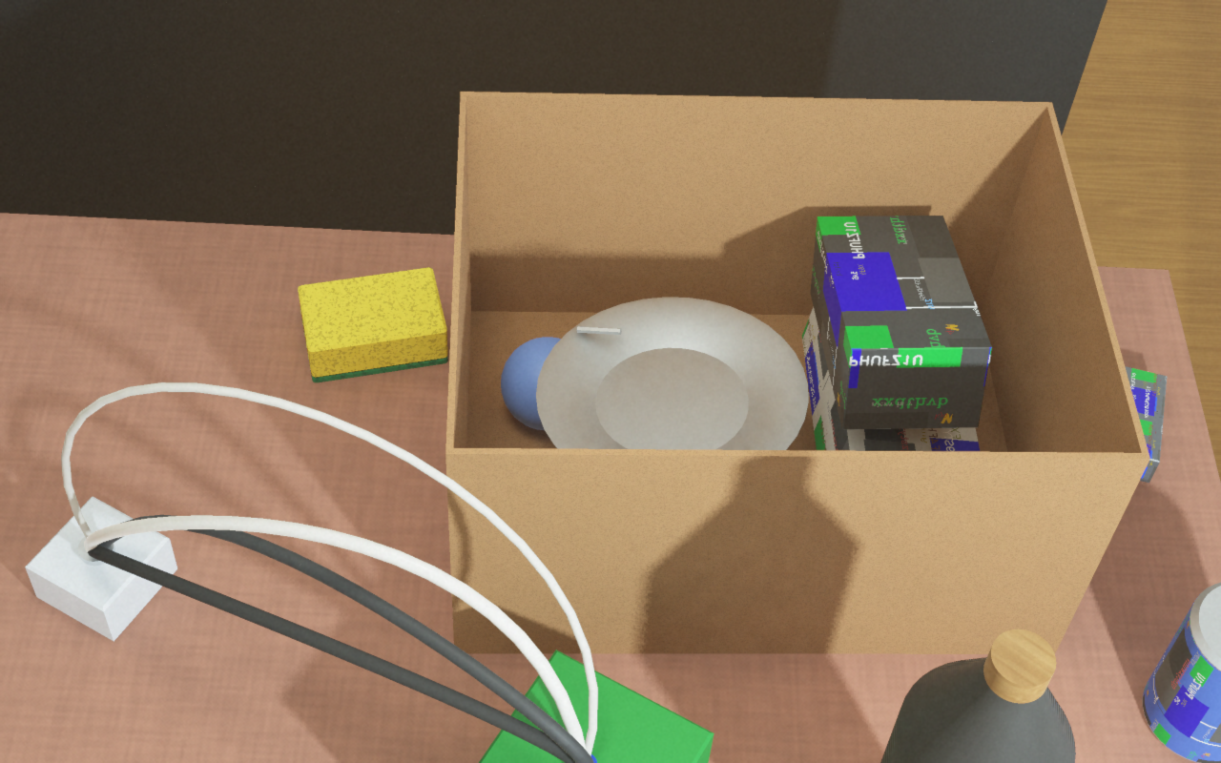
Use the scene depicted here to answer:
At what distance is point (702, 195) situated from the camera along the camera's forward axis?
1.232 meters

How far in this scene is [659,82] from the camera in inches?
67.35

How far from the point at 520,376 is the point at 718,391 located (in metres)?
0.140

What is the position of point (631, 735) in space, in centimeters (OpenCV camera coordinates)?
(1.2, 20.2, 98.8)

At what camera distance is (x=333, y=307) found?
50.02 inches

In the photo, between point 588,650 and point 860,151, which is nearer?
point 588,650

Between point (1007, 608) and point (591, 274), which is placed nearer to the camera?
point (1007, 608)

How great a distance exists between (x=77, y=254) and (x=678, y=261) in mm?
467

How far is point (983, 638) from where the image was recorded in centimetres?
114.1

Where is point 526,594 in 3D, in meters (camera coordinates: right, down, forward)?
(-0.053, 0.133, 1.084)

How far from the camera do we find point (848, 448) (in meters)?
1.162

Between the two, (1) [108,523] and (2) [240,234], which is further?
(2) [240,234]

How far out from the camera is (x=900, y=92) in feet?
5.622

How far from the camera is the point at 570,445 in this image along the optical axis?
1135 millimetres

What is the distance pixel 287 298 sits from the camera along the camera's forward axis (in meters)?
1.325

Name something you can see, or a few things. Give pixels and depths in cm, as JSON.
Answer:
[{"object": "box", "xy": [898, 323], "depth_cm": 111.7}]

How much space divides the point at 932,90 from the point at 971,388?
66.9 centimetres

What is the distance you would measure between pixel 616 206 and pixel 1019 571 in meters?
0.383
